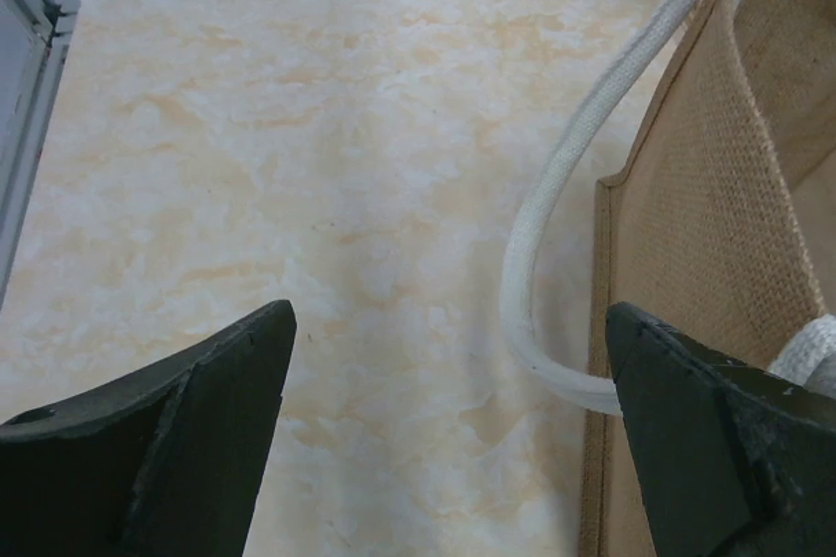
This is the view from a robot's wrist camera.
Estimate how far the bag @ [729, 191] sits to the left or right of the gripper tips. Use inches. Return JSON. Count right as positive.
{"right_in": 3.2}
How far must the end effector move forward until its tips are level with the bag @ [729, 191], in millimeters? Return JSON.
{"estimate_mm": 34}
